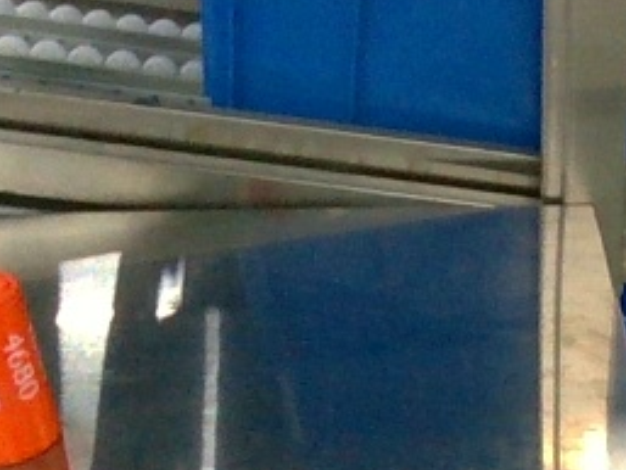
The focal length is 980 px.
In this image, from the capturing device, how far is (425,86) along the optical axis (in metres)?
0.820

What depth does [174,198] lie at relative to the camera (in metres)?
0.807

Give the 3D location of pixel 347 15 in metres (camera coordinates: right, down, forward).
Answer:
(0.030, -0.172, 0.814)

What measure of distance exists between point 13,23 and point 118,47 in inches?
4.82

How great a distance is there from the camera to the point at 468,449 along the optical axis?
45.9 cm

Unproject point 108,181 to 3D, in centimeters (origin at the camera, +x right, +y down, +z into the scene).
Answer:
(-15.3, -3.8, 80.8)

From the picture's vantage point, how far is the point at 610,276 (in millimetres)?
628

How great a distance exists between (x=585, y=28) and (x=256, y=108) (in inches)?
11.75

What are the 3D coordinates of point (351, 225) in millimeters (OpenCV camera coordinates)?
(30, -6, 742)

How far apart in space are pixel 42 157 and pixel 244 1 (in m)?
0.199

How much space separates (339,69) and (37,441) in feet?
1.456

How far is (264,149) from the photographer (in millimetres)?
810

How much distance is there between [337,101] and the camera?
33.25 inches

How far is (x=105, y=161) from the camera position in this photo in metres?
0.801

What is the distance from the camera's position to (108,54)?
108.4cm

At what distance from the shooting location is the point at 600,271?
633mm

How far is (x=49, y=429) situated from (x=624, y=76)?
1.483ft
